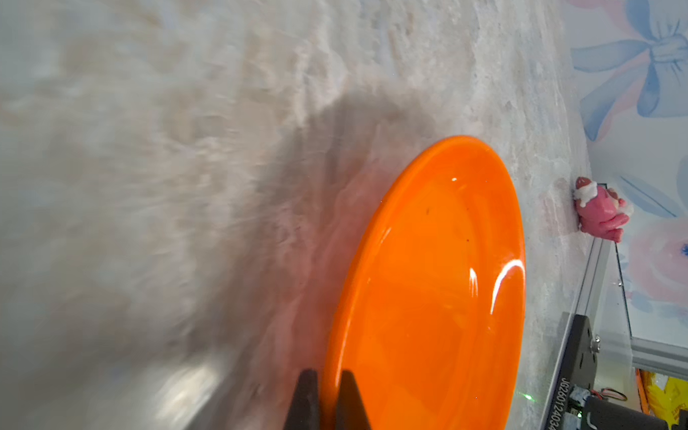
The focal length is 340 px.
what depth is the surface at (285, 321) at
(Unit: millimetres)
Roughly 115 mm from the viewpoint.

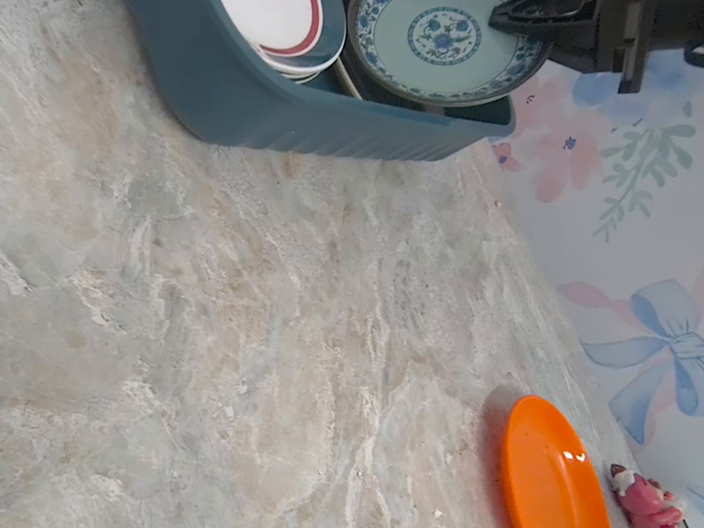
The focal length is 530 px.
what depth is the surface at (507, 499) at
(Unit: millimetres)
Roughly 415 mm from the viewpoint.

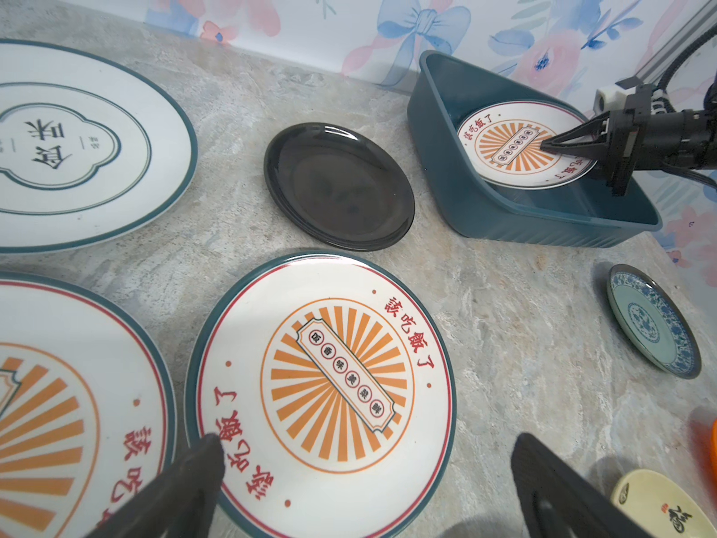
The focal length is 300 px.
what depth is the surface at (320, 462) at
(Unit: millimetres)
Roughly 187 mm from the viewpoint.

